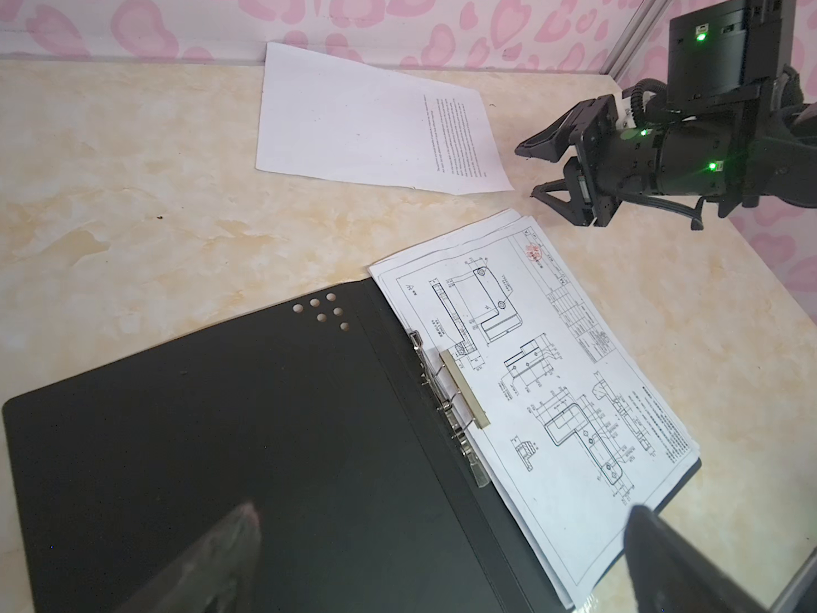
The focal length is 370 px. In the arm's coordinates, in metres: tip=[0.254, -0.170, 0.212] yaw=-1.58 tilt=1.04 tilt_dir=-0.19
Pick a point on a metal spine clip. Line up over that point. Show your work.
Metal spine clip: at (455, 395)
Spot straight below the gripper: (349, 548)
Offset right in the picture ≈ 0.075 m
Offset up in the picture ≈ 0.105 m
Picture right, in the arm's axes = (cos(yaw), sin(yaw)) = (cos(-1.58), sin(-1.58)) = (-0.009, -1.000)
Picture up, in the arm's axes = (-sin(yaw), cos(yaw)) = (1.000, -0.009)
Move = offset right * picture right + offset up * picture up = 0.075 * (-0.009, -1.000) + 0.105 * (1.000, -0.009) = (0.104, -0.076) m
Goal = tip + move = (0.254, -0.170) + (0.104, -0.076) = (0.358, -0.246) m
Distance to move = sqrt(0.104^2 + (-0.076)^2) = 0.129 m
Lined up to begin with (within 0.02 m)? 0.129 >= 0.02, so no
